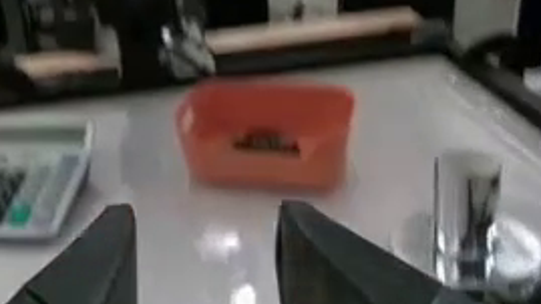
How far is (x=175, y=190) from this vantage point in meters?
0.60

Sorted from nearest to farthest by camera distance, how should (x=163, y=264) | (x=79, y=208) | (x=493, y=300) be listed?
(x=493, y=300)
(x=163, y=264)
(x=79, y=208)

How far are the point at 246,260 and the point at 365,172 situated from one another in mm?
162

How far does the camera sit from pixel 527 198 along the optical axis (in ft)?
1.88

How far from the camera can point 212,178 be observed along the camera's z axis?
59.7cm

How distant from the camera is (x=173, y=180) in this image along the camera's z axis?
2.003ft

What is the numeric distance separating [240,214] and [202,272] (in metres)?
0.08

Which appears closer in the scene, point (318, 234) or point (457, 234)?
point (318, 234)

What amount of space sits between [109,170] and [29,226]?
0.12m

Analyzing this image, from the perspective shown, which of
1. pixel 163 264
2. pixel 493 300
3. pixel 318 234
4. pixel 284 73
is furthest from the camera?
pixel 284 73

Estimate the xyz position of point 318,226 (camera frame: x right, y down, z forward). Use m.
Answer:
(0.006, 0.011, 0.097)

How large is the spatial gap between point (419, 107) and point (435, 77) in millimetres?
84

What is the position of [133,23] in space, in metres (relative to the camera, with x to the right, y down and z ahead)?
(-0.158, -0.149, 0.740)

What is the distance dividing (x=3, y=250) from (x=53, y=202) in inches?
2.33

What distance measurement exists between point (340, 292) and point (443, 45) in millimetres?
806

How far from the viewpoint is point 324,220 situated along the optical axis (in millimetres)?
101

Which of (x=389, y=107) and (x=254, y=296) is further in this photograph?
(x=389, y=107)

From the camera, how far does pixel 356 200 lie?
574mm

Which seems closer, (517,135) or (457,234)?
(457,234)

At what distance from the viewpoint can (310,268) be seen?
0.09 metres

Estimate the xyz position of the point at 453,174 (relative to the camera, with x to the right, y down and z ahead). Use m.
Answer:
(0.116, 0.014, 0.455)

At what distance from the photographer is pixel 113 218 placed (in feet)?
0.31

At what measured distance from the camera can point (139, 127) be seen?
707 mm
